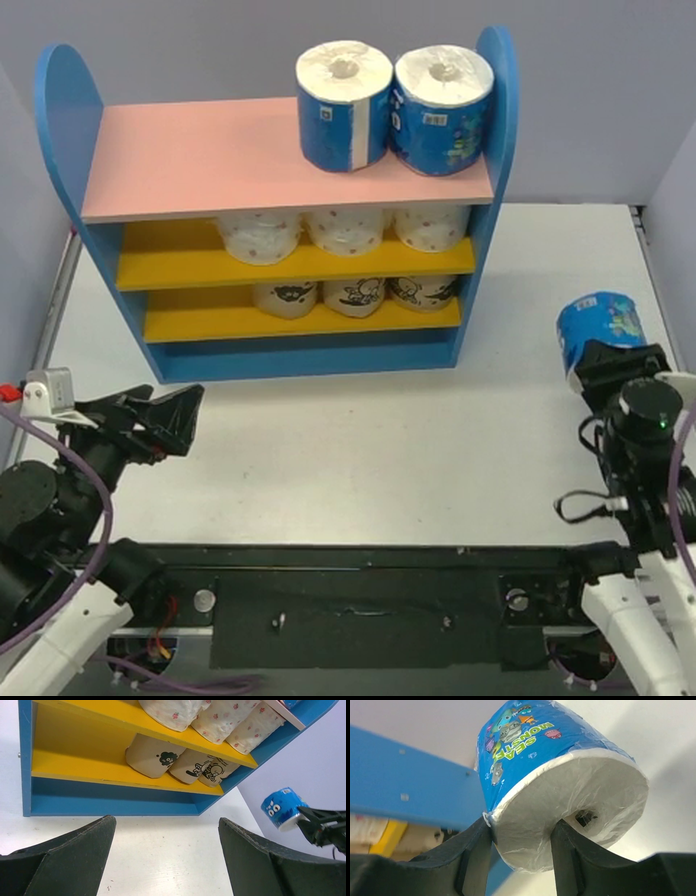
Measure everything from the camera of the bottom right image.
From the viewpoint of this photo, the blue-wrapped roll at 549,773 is 11.0cm away.
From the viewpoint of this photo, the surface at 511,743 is 13.4cm away.
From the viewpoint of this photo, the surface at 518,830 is 13.0cm away.
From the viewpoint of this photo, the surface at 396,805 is 26.8cm away.
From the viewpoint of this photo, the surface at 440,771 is 35.5cm away.
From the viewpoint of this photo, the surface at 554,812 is 12.7cm away.
